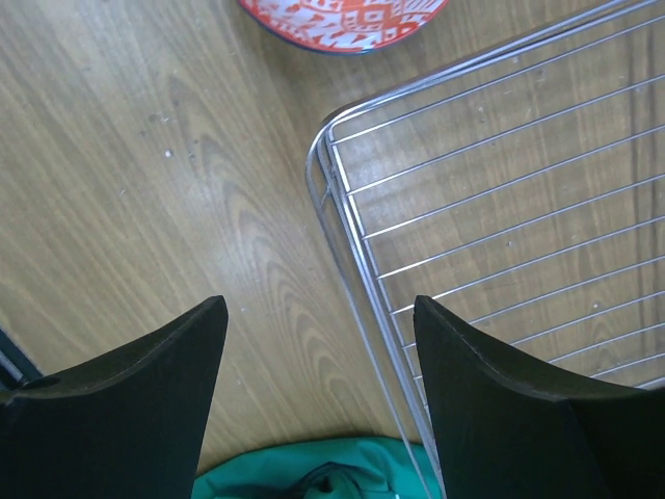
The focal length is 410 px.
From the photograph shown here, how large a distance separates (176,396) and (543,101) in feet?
0.87

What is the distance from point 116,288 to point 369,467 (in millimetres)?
232

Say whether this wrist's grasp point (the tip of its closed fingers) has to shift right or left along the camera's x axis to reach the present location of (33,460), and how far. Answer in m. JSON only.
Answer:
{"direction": "left", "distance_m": 0.036}

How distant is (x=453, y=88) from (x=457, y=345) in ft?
0.64

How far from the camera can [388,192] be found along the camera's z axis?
0.27 metres

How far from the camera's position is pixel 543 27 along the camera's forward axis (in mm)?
236

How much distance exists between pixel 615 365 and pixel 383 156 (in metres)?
0.28

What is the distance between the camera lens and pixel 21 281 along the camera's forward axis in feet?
0.87

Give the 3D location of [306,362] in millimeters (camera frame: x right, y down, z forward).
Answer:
(-23, 85, 314)

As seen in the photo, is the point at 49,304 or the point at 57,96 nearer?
the point at 57,96

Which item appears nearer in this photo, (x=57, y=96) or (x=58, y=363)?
(x=57, y=96)

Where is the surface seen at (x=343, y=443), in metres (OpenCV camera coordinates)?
(0.007, 0.157, 0.332)

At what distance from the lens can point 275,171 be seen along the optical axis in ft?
0.83

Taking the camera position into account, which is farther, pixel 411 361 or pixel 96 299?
pixel 411 361

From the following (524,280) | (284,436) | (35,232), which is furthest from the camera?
(284,436)

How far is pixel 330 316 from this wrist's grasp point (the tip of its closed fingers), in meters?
0.15

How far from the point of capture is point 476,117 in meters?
0.25

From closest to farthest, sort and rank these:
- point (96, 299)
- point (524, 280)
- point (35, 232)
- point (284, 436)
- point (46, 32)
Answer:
1. point (46, 32)
2. point (35, 232)
3. point (96, 299)
4. point (524, 280)
5. point (284, 436)

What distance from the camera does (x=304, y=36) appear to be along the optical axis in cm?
16.5

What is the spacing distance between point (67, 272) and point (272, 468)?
0.701ft

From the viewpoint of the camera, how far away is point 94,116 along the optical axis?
23.1 cm

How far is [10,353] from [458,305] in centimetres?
32.6

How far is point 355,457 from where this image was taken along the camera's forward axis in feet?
1.05

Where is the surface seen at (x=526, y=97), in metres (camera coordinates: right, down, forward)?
(0.119, -0.096, 0.252)

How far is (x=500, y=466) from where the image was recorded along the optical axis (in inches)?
2.83

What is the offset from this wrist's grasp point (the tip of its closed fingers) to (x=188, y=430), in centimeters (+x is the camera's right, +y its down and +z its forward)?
(-3.4, 2.9, -4.0)

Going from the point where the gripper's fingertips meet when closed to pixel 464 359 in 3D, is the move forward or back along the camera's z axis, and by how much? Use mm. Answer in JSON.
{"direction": "back", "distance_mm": 59}
